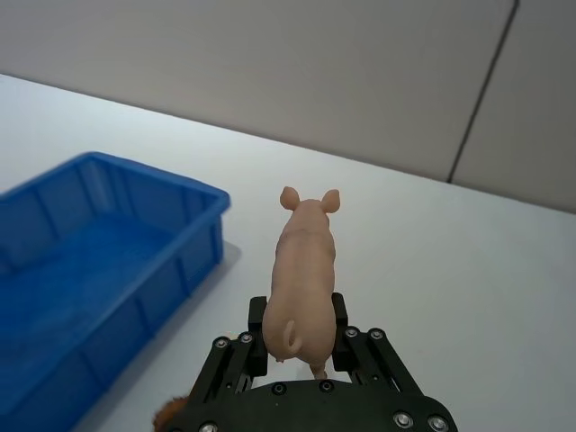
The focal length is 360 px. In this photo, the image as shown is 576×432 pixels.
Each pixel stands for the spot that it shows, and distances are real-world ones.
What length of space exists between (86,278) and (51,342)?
2.60 inches

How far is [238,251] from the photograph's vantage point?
367 millimetres

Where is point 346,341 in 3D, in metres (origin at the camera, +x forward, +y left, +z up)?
(0.147, -0.025, -0.052)

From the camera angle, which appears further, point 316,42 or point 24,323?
point 316,42

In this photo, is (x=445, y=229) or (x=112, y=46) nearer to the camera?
(x=445, y=229)

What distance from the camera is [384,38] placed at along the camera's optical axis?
0.437 m

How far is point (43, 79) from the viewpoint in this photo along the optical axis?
72.6 centimetres

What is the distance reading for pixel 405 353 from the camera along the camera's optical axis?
11.18 inches

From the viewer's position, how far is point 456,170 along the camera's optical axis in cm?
49.1

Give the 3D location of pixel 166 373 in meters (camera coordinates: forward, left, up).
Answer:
(0.260, 0.088, -0.115)

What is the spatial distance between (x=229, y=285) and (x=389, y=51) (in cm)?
34.6

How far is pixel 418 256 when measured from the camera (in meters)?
0.374

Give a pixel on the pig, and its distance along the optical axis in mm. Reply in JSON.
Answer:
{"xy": [302, 270], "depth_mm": 158}

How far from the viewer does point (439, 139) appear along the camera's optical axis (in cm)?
47.8

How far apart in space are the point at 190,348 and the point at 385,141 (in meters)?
0.384

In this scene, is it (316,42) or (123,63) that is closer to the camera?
(316,42)

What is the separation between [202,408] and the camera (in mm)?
106

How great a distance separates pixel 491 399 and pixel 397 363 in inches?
7.17
